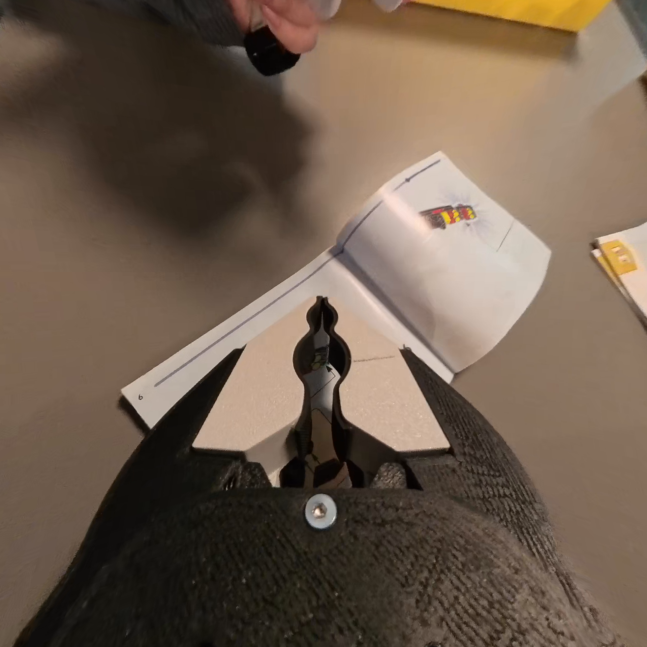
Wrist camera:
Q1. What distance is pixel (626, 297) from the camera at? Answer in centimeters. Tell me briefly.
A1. 19.2 cm or so.

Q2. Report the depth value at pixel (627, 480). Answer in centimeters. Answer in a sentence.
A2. The camera is 15.3 cm from pixel (627, 480).

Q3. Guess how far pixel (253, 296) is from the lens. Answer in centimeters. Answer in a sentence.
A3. Its depth is about 15.2 cm.

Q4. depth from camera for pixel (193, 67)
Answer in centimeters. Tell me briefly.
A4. Roughly 19.4 cm.

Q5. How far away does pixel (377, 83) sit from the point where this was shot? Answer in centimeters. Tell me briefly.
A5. 21.9 cm, roughly.

